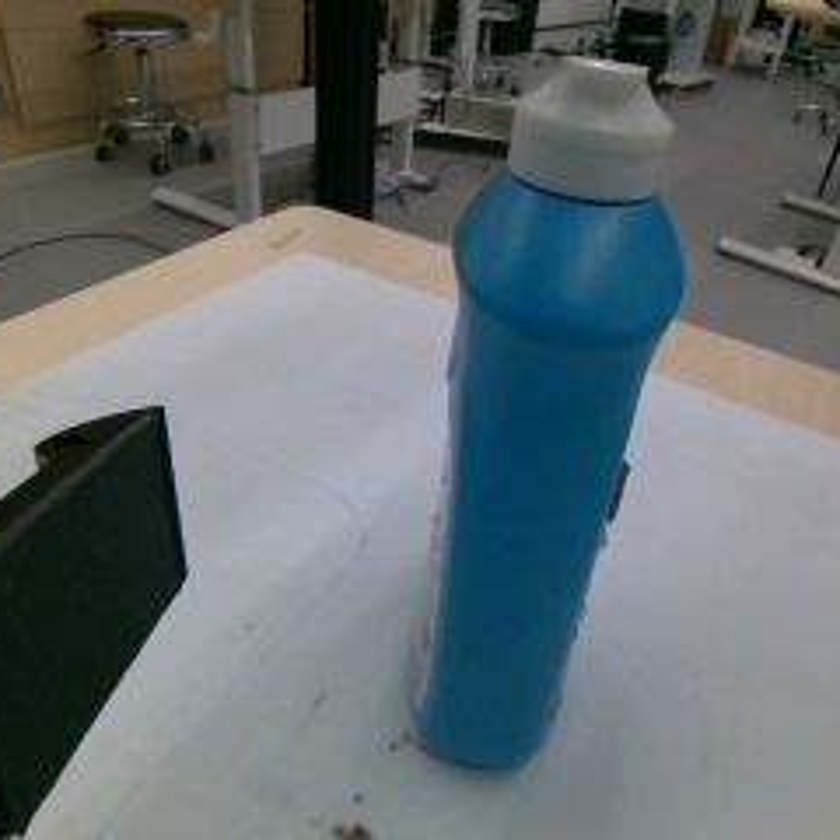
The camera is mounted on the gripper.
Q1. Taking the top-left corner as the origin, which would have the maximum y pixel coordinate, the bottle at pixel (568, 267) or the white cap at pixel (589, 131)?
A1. the bottle

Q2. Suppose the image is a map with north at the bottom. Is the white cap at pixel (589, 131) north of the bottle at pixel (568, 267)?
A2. no

